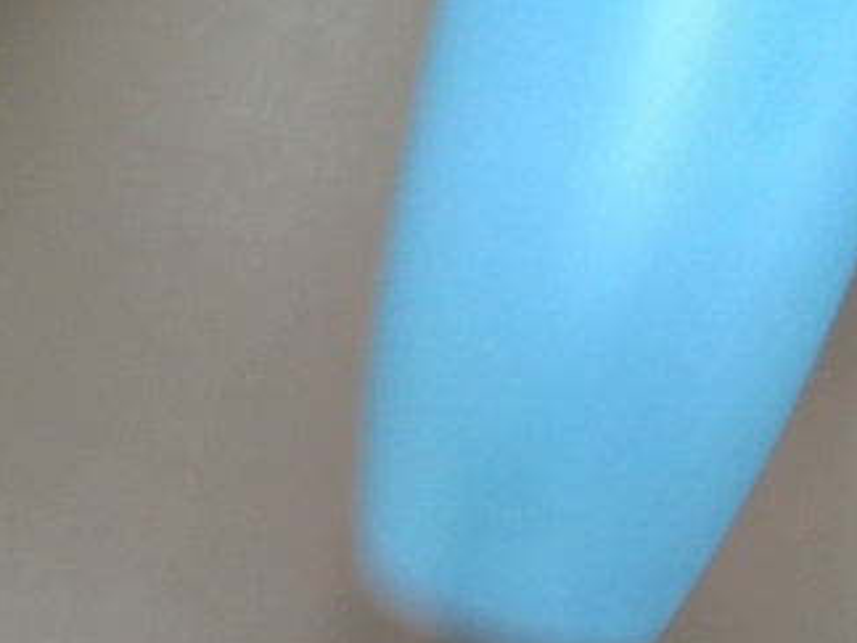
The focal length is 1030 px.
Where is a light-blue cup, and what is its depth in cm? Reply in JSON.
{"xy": [683, 51], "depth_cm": 19.9}
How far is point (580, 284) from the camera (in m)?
0.220
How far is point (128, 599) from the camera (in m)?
0.509
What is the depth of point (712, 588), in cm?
59.3
